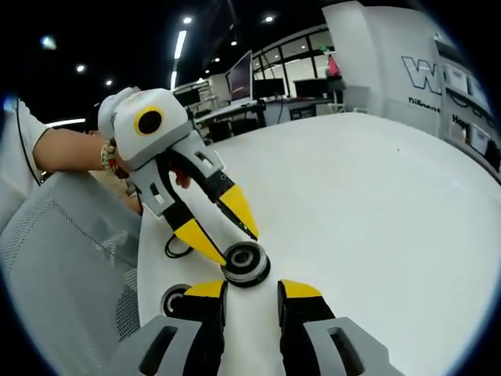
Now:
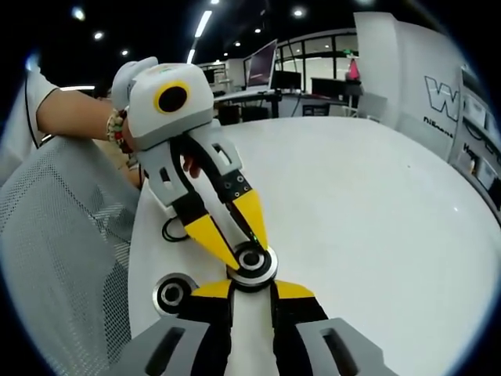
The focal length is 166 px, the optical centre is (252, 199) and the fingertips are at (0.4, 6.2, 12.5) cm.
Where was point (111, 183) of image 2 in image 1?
[112, 211]
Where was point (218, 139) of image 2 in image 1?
[199, 148]
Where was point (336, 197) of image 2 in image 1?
[325, 193]
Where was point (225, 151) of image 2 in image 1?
[207, 156]
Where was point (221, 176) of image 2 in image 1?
[206, 178]
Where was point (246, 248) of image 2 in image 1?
[238, 248]
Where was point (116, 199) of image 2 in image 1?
[120, 227]
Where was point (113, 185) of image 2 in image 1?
[115, 212]
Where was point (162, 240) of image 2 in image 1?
[165, 258]
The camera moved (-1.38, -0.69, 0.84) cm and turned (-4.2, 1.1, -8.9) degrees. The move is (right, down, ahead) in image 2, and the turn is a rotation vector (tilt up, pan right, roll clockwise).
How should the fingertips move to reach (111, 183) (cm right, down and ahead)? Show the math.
Match in image 1: (112, 211)
Lens distortion: too large to triangulate
Depth: about 20.4 cm
Right of the camera: about -23.8 cm
Down from the camera: about -2.7 cm
Offset = (right, down, depth) - fingertips = (-23.8, -2.7, 20.4) - (0.4, 6.2, 12.5) = (-24.2, -8.9, 7.9) cm
Between the fingers? no
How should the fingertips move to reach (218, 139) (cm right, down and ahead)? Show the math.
Match in image 1: (199, 148)
Lens distortion: too large to triangulate
Depth: about 14.3 cm
Right of the camera: about -3.1 cm
Down from the camera: about -5.5 cm
Offset = (right, down, depth) - fingertips = (-3.1, -5.5, 14.3) - (0.4, 6.2, 12.5) = (-3.5, -11.7, 1.8) cm
Between the fingers? no
